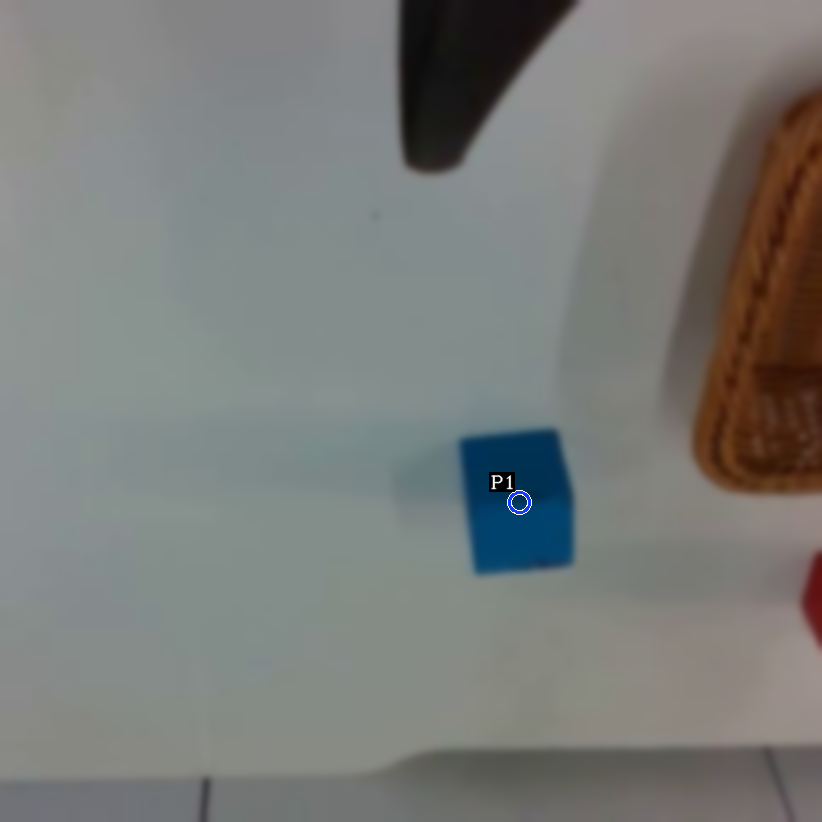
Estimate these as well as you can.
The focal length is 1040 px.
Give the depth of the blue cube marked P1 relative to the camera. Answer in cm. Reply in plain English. 49.1cm.
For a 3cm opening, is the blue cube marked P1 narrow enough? Nope
